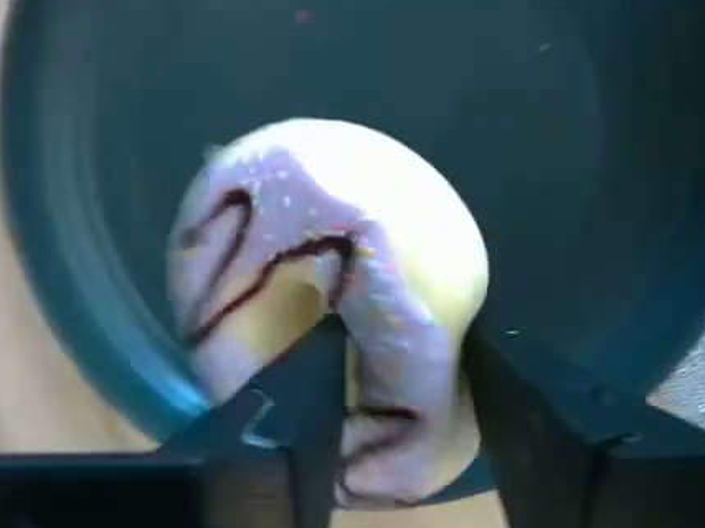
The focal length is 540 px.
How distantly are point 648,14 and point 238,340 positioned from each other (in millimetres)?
119

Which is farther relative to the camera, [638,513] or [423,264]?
[423,264]

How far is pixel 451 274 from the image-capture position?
0.10m

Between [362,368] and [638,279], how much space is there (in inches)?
2.79

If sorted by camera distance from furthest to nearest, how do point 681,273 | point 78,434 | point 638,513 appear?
point 78,434 → point 681,273 → point 638,513

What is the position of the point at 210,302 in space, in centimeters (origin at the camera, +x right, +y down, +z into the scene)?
(-3.0, 0.8, 11.5)

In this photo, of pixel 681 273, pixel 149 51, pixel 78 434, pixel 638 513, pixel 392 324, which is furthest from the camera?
pixel 78 434

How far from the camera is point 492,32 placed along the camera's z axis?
13.8 centimetres

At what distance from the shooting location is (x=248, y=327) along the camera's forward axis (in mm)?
112

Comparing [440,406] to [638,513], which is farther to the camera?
[440,406]

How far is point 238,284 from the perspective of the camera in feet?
0.36

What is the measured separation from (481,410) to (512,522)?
0.02 metres

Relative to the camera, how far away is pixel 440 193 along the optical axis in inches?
3.93

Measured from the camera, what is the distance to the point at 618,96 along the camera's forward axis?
12.8 centimetres

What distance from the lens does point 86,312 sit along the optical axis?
15.5cm

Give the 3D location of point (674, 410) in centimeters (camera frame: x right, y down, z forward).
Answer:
(8.2, 3.7, 13.5)

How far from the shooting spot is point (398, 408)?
0.10 m

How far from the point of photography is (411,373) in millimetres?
97

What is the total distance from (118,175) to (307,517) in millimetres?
137

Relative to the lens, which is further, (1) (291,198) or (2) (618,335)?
(2) (618,335)

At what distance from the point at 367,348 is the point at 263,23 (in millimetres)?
109

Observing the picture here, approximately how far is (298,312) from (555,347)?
0.218 feet

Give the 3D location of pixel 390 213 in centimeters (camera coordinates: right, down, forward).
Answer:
(0.7, -0.9, 9.4)
